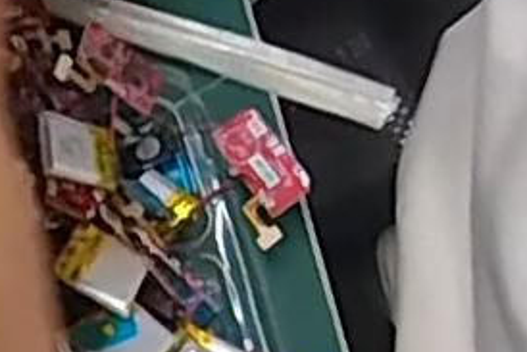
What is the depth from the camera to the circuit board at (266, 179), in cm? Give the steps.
Edges: (230, 116), (282, 239)
True size across the line of sight ≈ 3.6 cm
Size in the image = √((282 - 230)² + (239 - 116)²) = 134 px
Focal length ≈ 1200 px
Depth = focal length × true size / size in the image = 1200 × 3.6 / 134 = 32.2 cm
